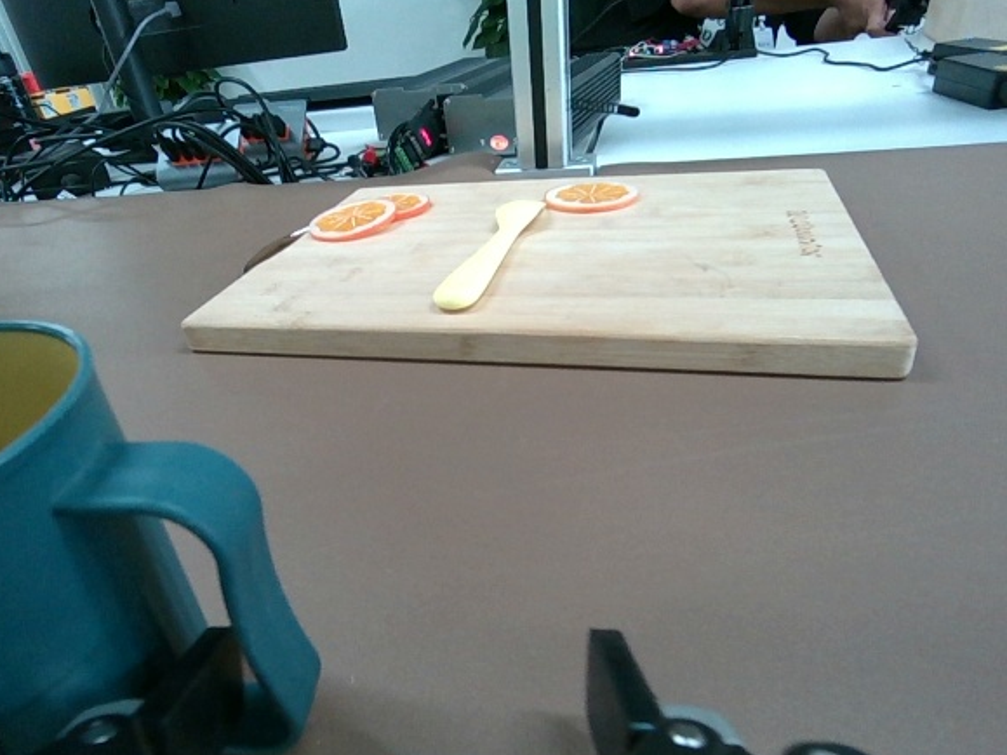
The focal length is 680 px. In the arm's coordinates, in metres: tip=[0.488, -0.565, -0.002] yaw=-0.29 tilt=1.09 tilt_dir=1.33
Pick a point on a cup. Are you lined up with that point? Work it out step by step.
Cup: at (46, 604)
Spot straight below the gripper: (418, 693)
Offset right in the image ≈ -0.049 m
Offset up in the image ≈ -0.028 m (measured in the arm's xy plane; from this camera angle, the point appears above the landing spot)
Image right, in the arm's axes = (cos(yaw), sin(yaw)) = (cos(-0.29), sin(-0.29)) = (0.958, -0.286)
Image up, in the arm's axes = (-sin(yaw), cos(yaw)) = (0.286, 0.958)
Move = offset right × image right + offset up × image up = -0.049 × (0.958, -0.286) + (-0.028) × (0.286, 0.958) = (-0.055, -0.013) m
New position = tip + move = (0.488, -0.565) + (-0.055, -0.013) = (0.433, -0.578) m
Length of the move = √((-0.055)² + (-0.013)²) = 0.057 m
Lined up (within 0.02 m)? 0.057 ≥ 0.02, so no
